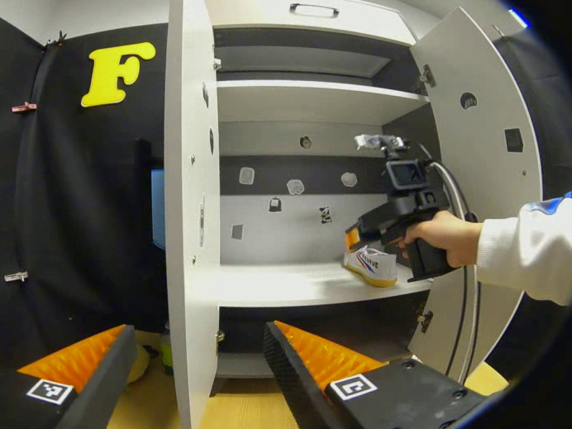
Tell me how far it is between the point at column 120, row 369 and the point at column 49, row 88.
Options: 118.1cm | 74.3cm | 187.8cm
118.1cm

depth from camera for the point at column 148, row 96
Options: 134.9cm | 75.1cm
75.1cm

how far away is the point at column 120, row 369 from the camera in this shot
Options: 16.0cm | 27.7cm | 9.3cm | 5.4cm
9.3cm

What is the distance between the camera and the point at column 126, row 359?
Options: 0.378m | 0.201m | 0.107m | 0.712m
0.107m

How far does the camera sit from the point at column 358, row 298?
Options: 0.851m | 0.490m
0.490m

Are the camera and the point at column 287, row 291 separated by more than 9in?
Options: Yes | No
Yes

